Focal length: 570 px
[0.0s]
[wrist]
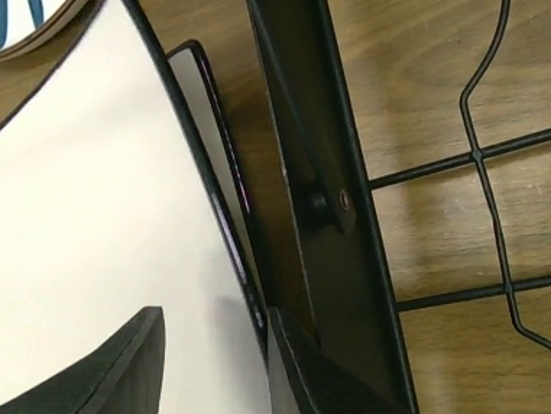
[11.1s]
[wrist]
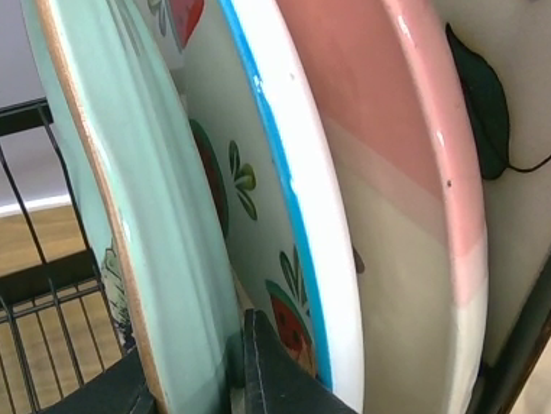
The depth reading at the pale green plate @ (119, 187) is 3 inches.
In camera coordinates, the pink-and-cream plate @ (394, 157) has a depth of 4 inches.
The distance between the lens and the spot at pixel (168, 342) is 3 inches.
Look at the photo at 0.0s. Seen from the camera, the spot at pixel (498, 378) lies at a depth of 7 inches.
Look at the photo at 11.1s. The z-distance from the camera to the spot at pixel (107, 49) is 3 inches.
